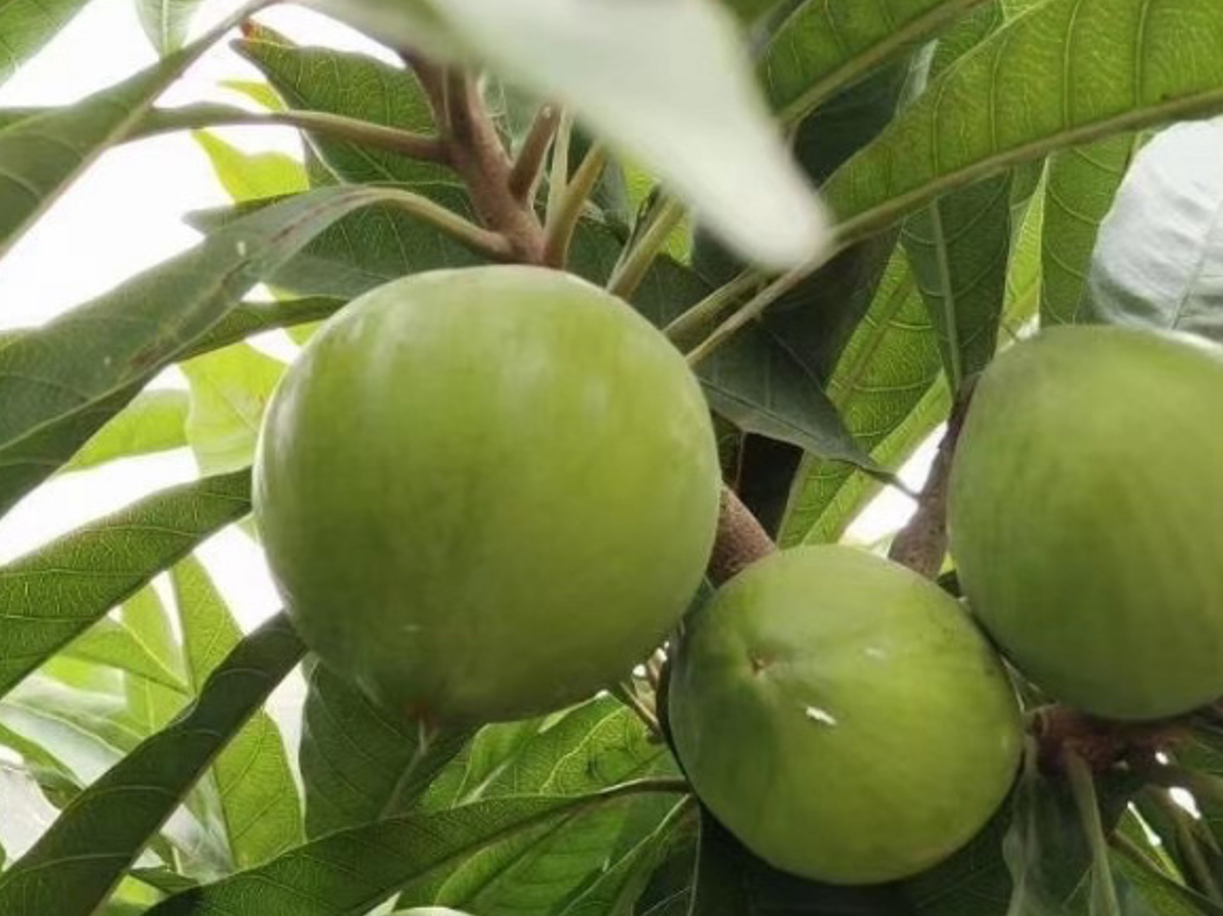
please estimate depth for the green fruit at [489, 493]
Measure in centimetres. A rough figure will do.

About 61 centimetres.

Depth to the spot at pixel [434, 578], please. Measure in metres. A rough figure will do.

About 0.62 metres.

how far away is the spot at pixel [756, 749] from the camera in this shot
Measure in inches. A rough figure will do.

About 26 inches.

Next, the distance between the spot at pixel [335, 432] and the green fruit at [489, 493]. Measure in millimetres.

About 29 millimetres.

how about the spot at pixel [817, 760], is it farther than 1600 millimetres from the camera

No.

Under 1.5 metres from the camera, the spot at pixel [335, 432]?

Yes.

